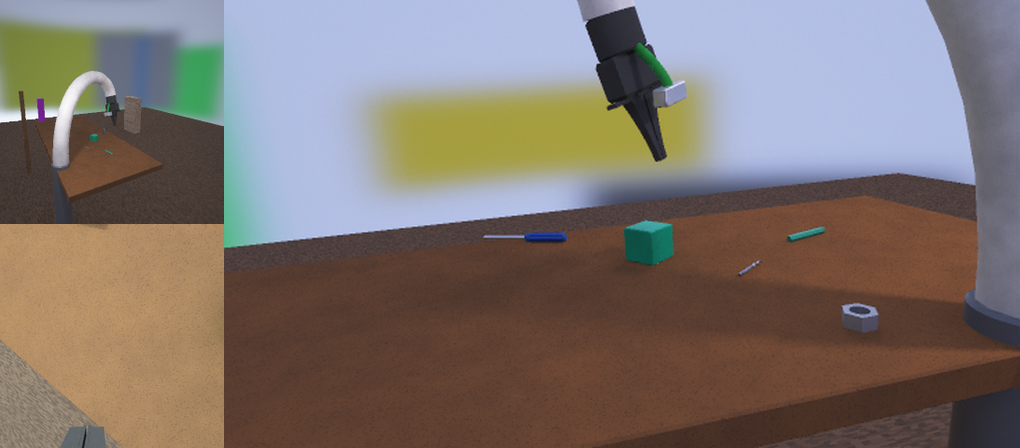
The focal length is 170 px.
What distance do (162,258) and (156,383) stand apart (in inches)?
5.34

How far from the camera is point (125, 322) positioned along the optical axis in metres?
0.191

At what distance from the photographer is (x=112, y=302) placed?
197 mm

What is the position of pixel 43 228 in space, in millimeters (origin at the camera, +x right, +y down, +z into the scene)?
(-87, -135, 225)

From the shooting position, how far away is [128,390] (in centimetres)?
18.4

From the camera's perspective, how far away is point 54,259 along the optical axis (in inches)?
8.58

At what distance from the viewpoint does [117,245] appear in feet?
0.660

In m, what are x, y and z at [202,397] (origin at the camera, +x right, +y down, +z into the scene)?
(0.094, 0.064, 0.167)

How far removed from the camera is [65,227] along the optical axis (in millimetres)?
218

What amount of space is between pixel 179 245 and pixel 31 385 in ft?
4.246

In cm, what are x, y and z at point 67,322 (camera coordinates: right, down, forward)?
(-5.5, -1.7, 20.7)

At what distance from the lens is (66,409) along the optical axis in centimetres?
112.1

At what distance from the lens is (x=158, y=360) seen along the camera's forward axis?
180 mm

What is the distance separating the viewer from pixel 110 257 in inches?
7.94
